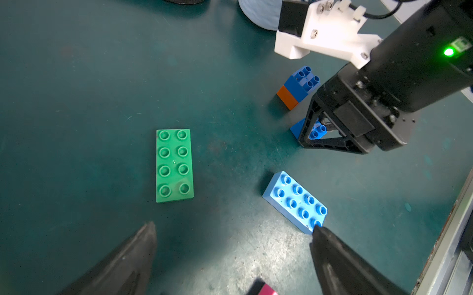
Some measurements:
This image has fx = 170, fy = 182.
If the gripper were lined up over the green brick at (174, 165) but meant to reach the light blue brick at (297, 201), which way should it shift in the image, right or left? Right
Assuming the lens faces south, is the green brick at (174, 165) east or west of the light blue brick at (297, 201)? East
